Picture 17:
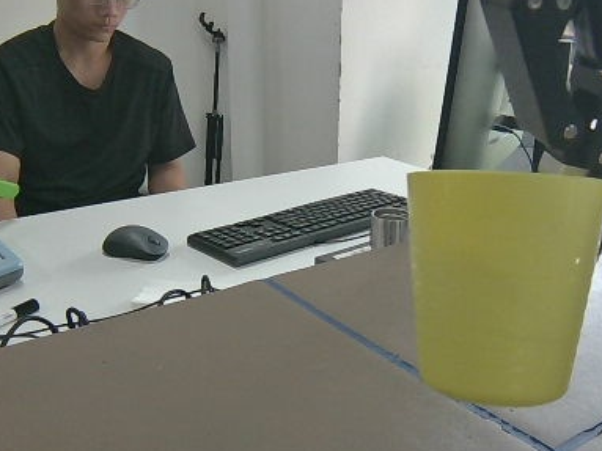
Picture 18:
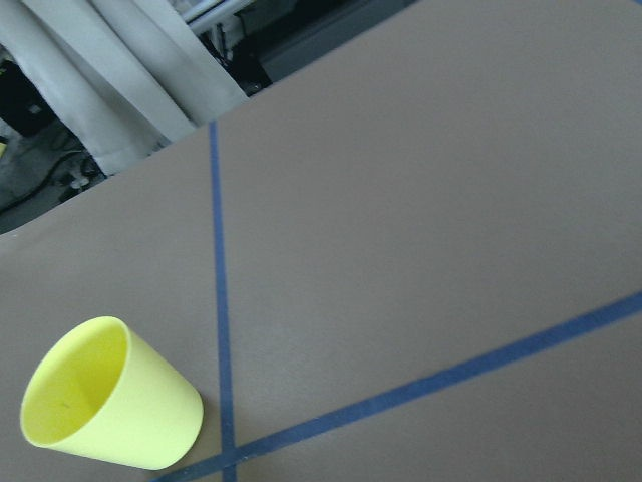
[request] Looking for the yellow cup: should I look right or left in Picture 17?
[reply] right
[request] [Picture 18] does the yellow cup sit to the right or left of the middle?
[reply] left
